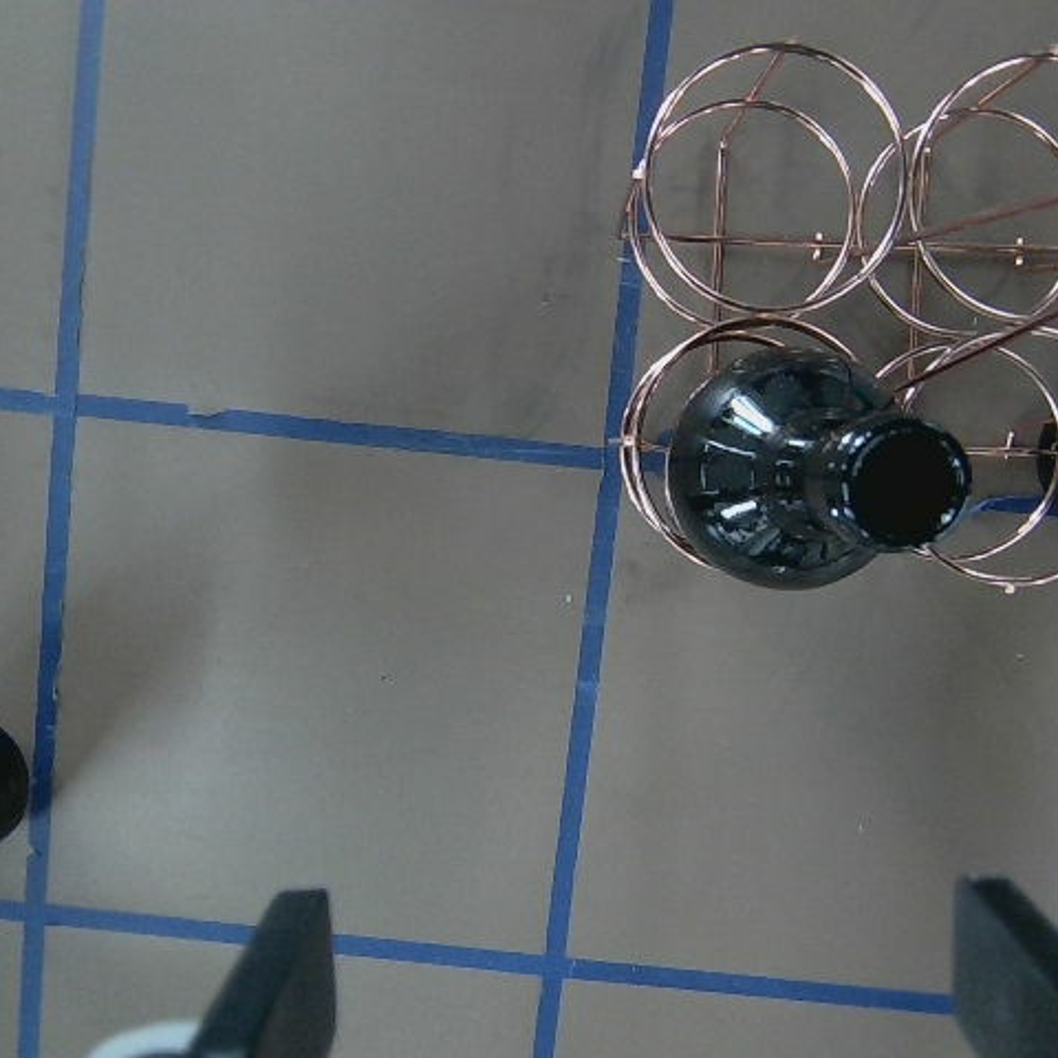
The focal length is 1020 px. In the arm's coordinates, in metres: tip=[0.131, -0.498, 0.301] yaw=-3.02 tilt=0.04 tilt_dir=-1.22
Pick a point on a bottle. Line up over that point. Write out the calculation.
Bottle: pixel (803, 474)
Spot straight below the gripper: (596, 625)
Gap right in the image ≈ 0.045 m
Gap up in the image ≈ 0.067 m
Image right, in the arm's axes = (cos(yaw), sin(yaw)) = (cos(-3.02), sin(-3.02)) = (-0.993, -0.121)
Image up, in the arm's axes = (-sin(yaw), cos(yaw)) = (0.121, -0.993)
Move = gap right * image right + gap up * image up = 0.045 * (-0.993, -0.121) + 0.067 * (0.121, -0.993) = (-0.037, -0.072) m
Target = tip + move = (0.131, -0.498) + (-0.037, -0.072) = (0.094, -0.570) m
Distance to move = sqrt((-0.037)^2 + (-0.072)^2) = 0.081 m
Lined up before the move (within 0.02 m)? 0.081 >= 0.02, so no
